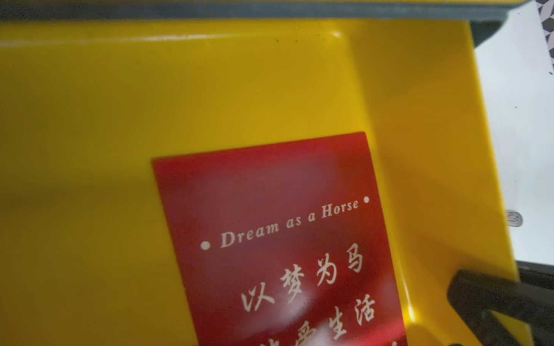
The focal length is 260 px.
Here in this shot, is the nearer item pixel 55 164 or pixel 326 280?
pixel 55 164

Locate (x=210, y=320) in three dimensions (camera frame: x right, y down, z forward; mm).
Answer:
(-26, 56, 102)

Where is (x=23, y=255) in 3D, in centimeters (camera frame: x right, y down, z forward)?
(-7.8, 2.5, 8.7)

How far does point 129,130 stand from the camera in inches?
3.96

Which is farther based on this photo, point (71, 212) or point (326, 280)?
point (326, 280)

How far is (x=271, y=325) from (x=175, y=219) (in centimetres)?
5.8

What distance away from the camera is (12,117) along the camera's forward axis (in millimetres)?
91

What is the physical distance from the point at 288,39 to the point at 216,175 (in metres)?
0.069

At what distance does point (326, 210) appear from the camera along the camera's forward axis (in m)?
0.123

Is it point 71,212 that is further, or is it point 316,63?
point 316,63

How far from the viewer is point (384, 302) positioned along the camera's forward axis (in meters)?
0.128

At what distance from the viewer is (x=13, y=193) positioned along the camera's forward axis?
8.8 cm

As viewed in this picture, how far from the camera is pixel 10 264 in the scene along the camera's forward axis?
3.39 inches

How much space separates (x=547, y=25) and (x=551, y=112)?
195 mm

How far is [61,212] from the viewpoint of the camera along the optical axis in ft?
0.300

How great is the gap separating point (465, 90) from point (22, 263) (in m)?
0.158

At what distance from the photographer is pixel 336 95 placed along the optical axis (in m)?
0.131

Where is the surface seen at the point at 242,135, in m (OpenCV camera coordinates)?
(-0.013, -0.014, 0.113)

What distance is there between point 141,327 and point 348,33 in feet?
0.491

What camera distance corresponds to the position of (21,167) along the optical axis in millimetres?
90
